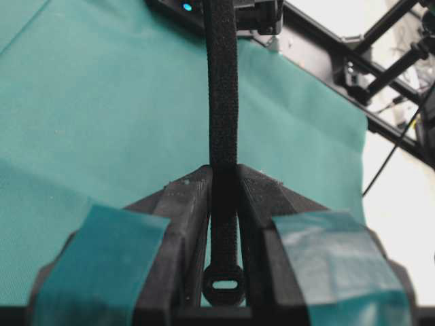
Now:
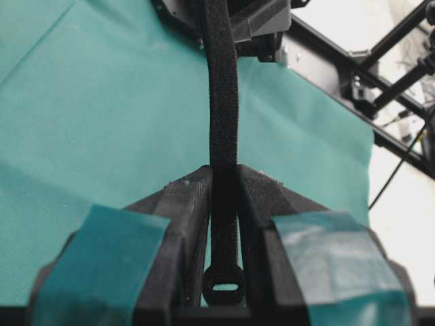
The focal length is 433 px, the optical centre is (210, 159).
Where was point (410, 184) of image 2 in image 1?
[404, 171]
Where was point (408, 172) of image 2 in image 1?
[402, 158]
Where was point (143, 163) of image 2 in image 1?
[133, 154]
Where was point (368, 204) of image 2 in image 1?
[362, 192]
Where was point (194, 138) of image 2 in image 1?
[184, 128]
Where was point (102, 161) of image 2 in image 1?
[90, 154]
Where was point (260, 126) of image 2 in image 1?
[252, 115]
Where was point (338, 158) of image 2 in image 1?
[331, 146]
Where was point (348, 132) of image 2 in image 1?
[341, 119]
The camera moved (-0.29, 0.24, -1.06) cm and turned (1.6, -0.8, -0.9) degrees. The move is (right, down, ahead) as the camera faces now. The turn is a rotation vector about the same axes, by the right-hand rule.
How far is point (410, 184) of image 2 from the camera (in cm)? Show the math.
Match in image 1: (404, 171)
Lens distortion: small
With the camera's turn undone = (404, 171) rotated by (-1.6, 0.8, 0.9) degrees = (411, 186)
Disparity in y = 186 - 184 = 2 px, too small to triangulate
Depth ≈ 78.3 cm
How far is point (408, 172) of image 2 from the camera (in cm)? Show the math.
Match in image 1: (402, 158)
Lens distortion: small
With the camera's turn undone = (402, 158) rotated by (-1.6, 0.8, 0.9) degrees = (409, 173)
Disparity in x = 409 - 408 = 1 px, too small to triangulate
Depth ≈ 80.6 cm
